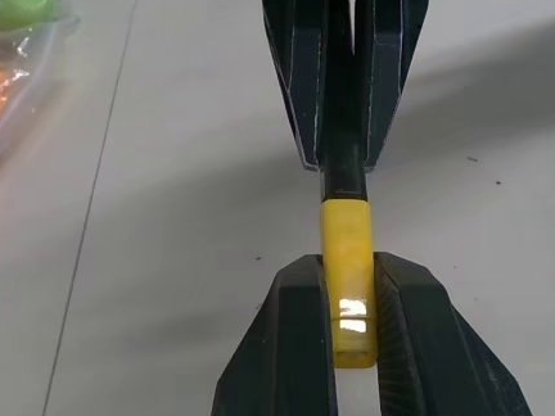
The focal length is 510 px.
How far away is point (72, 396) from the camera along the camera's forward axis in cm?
22.5

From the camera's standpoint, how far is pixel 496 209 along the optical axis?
0.219 m

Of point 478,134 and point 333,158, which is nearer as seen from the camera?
point 333,158

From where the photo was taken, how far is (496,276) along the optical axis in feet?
0.650

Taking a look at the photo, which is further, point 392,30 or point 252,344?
point 392,30

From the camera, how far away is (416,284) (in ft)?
0.260

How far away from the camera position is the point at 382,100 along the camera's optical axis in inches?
4.40

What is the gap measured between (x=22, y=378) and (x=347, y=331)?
21.0cm

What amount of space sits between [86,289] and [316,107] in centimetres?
19.7

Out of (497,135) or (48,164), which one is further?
(48,164)

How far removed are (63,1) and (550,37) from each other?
396 millimetres

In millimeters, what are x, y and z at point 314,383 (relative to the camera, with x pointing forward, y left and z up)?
(62, -5, -22)

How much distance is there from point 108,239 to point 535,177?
0.719 feet

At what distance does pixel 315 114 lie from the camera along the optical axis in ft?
0.363

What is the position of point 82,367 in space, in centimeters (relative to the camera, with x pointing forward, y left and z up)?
(23.3, 8.9, -7.4)

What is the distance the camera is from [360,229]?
0.096 m

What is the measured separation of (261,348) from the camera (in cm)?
7.2

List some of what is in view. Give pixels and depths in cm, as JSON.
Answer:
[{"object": "cap", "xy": [350, 257], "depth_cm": 9.4}]
